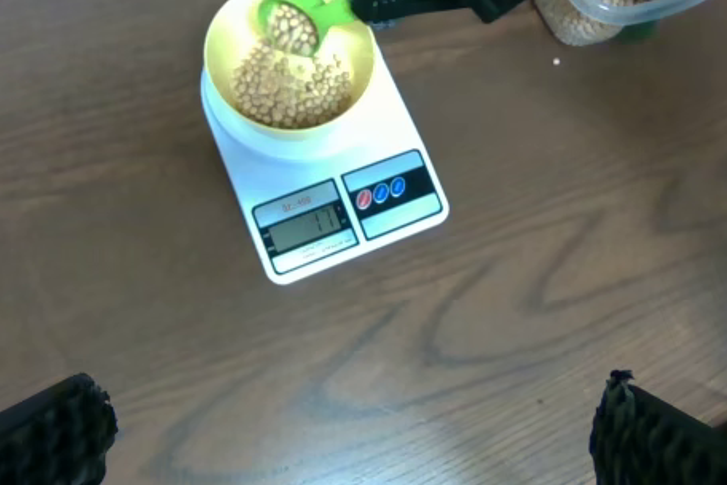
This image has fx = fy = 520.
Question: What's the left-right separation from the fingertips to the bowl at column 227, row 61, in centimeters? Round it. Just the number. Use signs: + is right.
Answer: -9

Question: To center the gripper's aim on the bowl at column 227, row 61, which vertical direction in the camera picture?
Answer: up

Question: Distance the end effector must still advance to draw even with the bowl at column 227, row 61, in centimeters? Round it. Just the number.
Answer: 32

